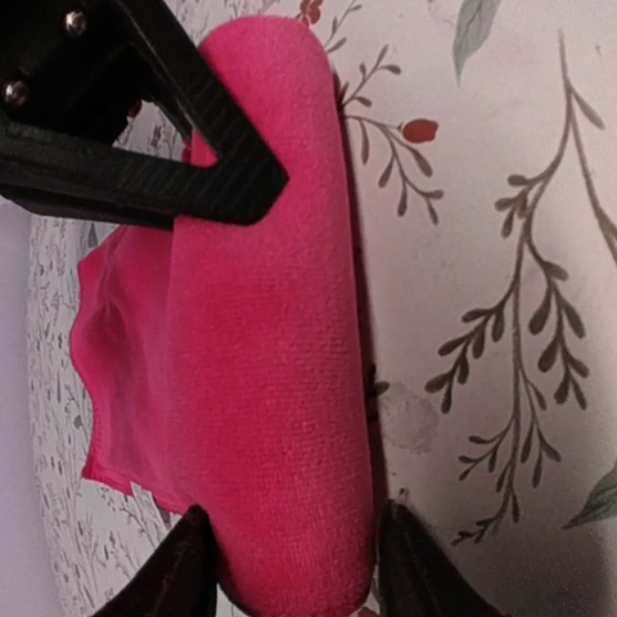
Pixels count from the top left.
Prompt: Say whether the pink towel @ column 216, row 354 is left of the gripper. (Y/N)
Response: Y.

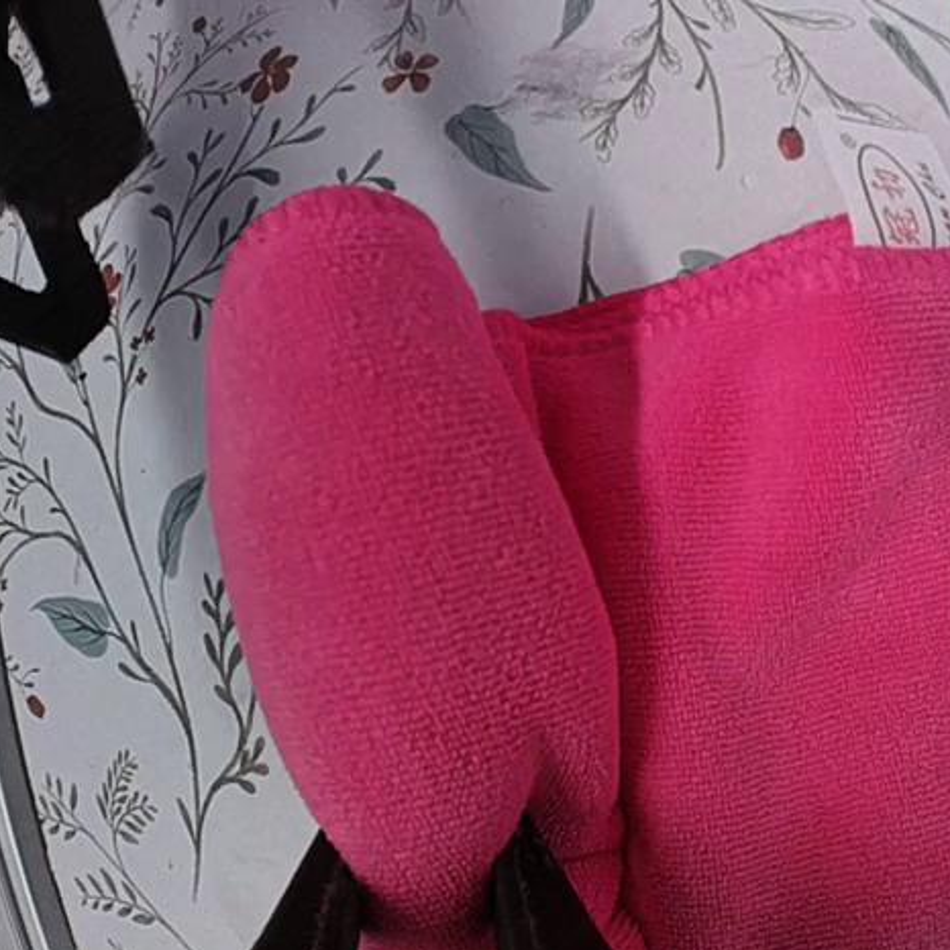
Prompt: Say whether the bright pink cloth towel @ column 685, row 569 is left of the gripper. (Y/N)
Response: N.

